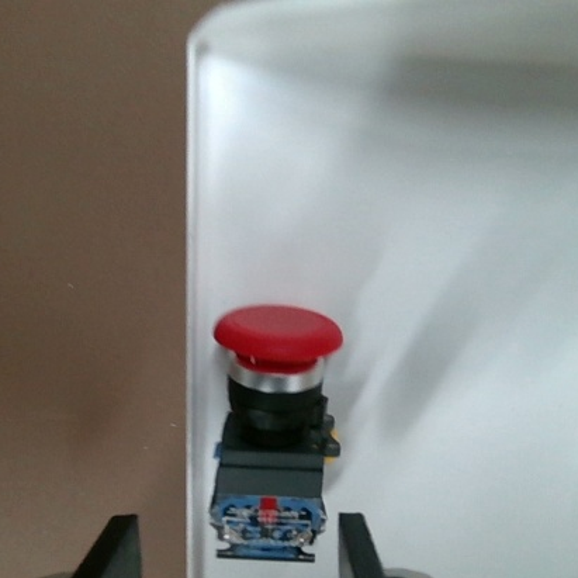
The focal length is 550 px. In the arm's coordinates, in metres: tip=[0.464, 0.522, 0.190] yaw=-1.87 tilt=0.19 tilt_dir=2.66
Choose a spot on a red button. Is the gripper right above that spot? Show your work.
Red button: pixel (274, 421)
Where the gripper would land: (251, 435)
Offset right in the picture ≈ 0.011 m
Offset up in the picture ≈ 0.006 m
Picture right, in the arm's axes = (cos(yaw), sin(yaw)) = (cos(-1.87), sin(-1.87)) = (-0.295, -0.956)
Picture up, in the arm's axes = (-sin(yaw), cos(yaw)) = (0.956, -0.295)
Move = offset right × picture right + offset up × picture up = 0.011 × (-0.295, -0.956) + 0.006 × (0.956, -0.295) = (0.002, -0.012) m
Target = tip + move = (0.464, 0.522) + (0.002, -0.012) = (0.466, 0.510) m
Length of the move = √(0.002² + (-0.012)²) = 0.012 m
Lined up (within 0.02 m)? 0.012 < 0.02, so yes
